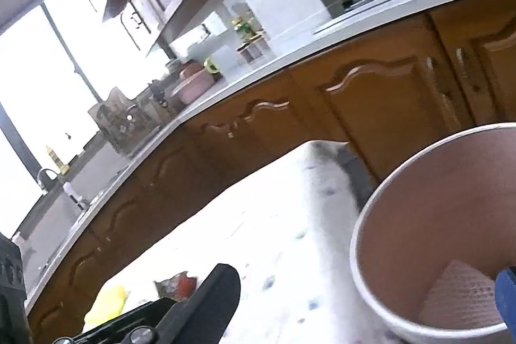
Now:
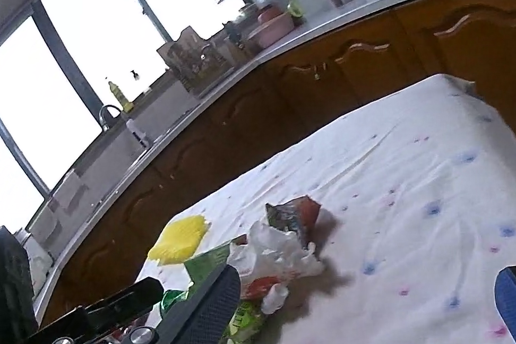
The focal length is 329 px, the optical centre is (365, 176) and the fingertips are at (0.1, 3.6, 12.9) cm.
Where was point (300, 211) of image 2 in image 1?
[180, 284]
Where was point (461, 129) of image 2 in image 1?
[302, 206]
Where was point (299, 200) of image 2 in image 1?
[180, 275]
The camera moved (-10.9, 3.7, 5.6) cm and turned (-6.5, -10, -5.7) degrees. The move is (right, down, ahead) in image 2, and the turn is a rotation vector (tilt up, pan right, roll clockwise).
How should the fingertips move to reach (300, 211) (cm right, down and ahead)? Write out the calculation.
Same point in image 1: (180, 284)
Lens distortion: too large to triangulate
Depth ≈ 33.5 cm
Right of the camera = (x − centre x) × depth / focal length = (300 − 365) × 33.5 / 329 = -6.6 cm
Down from the camera = (y − centre y) × depth / focal length = (211 − 176) × 33.5 / 329 = 3.6 cm
From the fingertips = (right, down, depth) − fingertips = (-6.6, 3.6, 33.5) − (0.1, 3.6, 12.9) = (-6.7, 0.0, 20.6) cm
Between the fingers? no
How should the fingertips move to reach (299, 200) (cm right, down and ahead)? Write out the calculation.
Same point in image 1: (180, 275)
Lens distortion: too large to triangulate
Depth ≈ 34.8 cm
Right of the camera = (x − centre x) × depth / focal length = (299 − 365) × 34.8 / 329 = -7.0 cm
Down from the camera = (y − centre y) × depth / focal length = (200 − 176) × 34.8 / 329 = 2.5 cm
From the fingertips = (right, down, depth) − fingertips = (-7.0, 2.5, 34.8) − (0.1, 3.6, 12.9) = (-7.1, -1.1, 21.9) cm
Between the fingers? no
